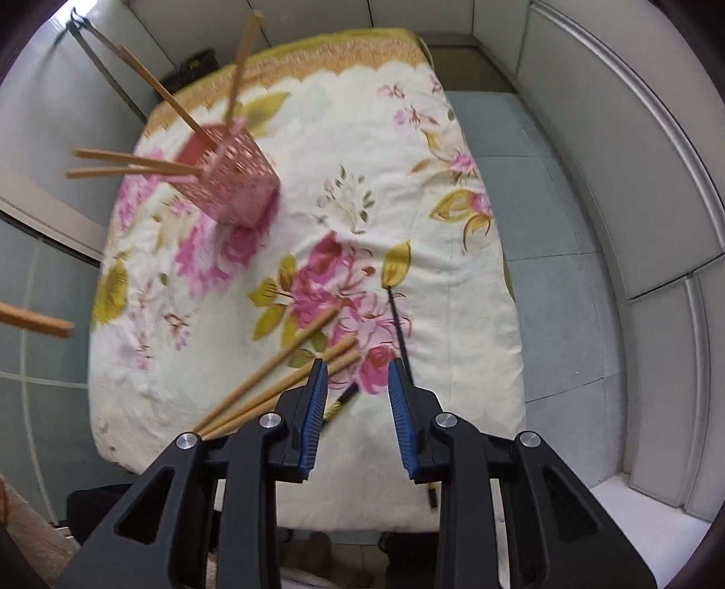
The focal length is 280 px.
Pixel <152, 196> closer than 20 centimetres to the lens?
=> No
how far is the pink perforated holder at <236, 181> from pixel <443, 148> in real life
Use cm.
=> ~22.1 centimetres
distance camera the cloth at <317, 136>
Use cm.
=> ~30.6 centimetres
